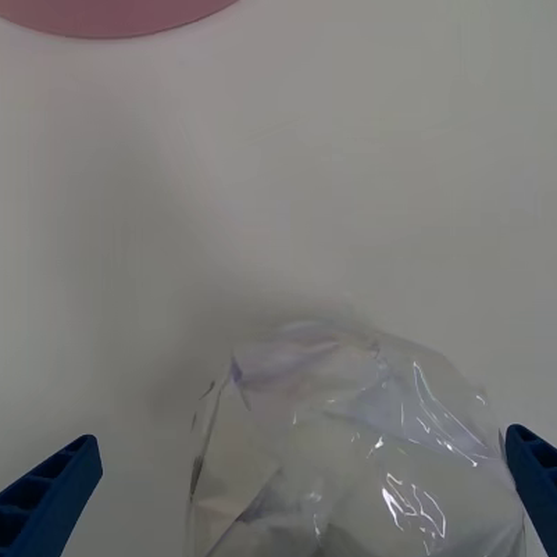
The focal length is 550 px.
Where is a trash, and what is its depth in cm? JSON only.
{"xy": [352, 513], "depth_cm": 8.9}
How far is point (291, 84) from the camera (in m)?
0.18
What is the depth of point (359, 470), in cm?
9.2
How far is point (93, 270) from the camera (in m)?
0.17
